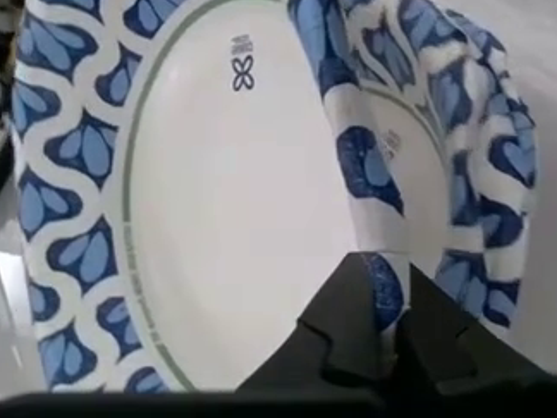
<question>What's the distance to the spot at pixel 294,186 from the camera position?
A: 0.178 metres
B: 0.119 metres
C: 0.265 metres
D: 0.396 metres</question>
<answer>A: 0.178 metres</answer>
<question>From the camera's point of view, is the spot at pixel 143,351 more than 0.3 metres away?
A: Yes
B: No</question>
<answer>B: No</answer>
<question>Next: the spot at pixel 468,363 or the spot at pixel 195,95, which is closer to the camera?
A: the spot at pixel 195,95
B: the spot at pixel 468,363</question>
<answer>B: the spot at pixel 468,363</answer>
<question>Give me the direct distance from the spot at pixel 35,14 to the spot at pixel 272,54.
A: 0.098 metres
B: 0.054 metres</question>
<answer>A: 0.098 metres</answer>
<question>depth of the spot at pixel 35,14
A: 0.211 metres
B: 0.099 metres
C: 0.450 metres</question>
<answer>A: 0.211 metres</answer>
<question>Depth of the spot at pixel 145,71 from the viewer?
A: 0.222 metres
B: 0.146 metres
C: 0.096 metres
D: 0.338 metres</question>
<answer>A: 0.222 metres</answer>
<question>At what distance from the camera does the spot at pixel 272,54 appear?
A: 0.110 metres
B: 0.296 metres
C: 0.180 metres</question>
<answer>C: 0.180 metres</answer>
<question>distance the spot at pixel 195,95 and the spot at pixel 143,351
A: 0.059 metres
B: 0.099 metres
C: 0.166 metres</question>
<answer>B: 0.099 metres</answer>
